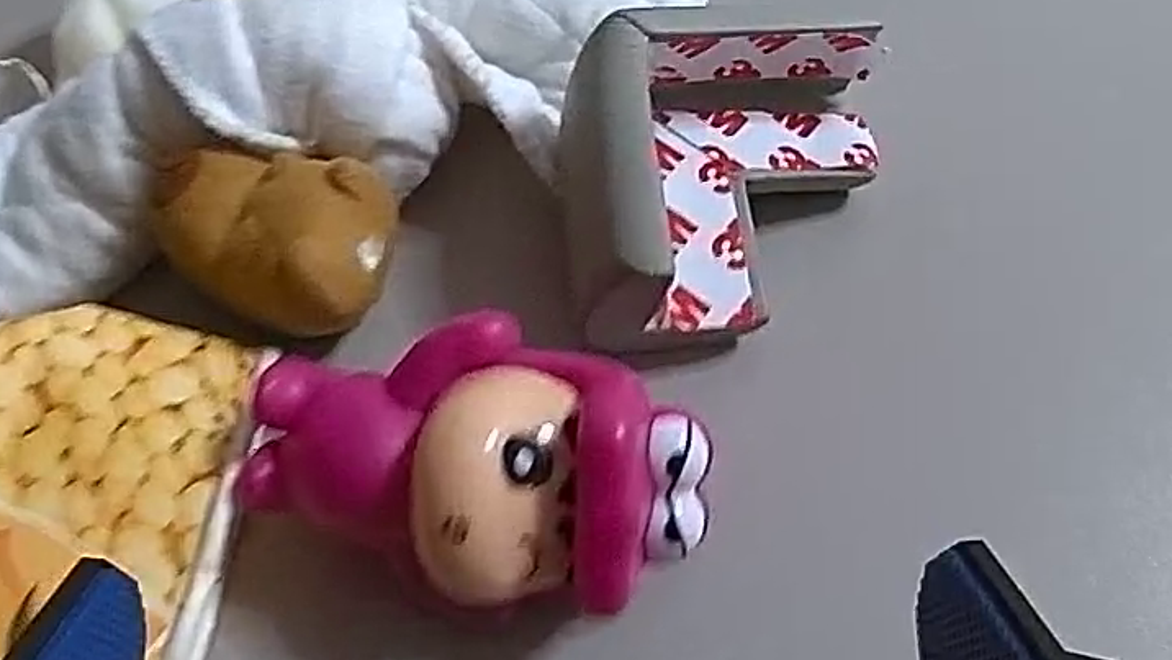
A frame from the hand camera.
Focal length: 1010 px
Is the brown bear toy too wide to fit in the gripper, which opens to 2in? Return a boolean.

false

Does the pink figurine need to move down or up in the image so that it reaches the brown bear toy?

up

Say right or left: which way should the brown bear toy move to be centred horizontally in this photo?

right

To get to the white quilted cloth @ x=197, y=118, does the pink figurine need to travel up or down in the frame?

up

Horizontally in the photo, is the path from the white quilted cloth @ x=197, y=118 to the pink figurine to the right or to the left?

right

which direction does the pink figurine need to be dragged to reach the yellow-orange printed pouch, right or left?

left

